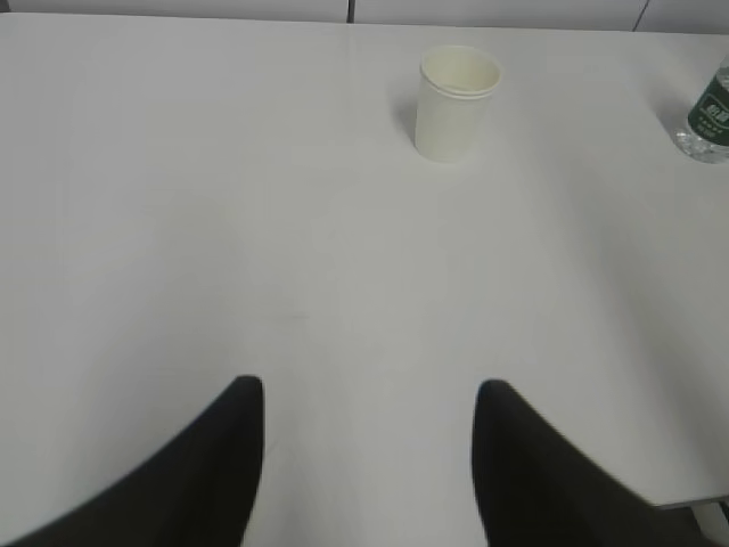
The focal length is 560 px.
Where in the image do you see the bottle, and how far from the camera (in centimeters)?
[709,124], 54.4 centimeters

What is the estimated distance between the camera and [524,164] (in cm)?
54.5

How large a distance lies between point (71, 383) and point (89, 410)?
0.024 metres

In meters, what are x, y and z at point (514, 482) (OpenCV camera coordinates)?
(0.025, 0.038, 0.094)

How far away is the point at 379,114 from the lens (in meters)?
0.575

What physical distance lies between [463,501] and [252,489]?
263 millimetres

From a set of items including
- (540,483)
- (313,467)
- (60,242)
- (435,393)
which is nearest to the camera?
(540,483)

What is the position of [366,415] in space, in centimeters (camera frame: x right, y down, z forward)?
(0.1, 10.5, 36.7)

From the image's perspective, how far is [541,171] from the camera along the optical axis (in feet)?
1.775

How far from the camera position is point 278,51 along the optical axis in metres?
0.629

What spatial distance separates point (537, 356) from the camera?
0.407m

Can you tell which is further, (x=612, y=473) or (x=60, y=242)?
(x=60, y=242)

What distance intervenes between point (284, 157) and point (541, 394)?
30.0 centimetres

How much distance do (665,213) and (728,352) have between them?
0.145m

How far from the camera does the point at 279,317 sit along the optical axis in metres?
0.408

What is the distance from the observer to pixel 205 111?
1.804 ft

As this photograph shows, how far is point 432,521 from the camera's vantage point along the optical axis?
1.081ft

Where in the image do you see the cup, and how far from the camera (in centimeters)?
[456,104], 47.0 centimeters

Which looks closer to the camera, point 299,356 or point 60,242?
point 299,356
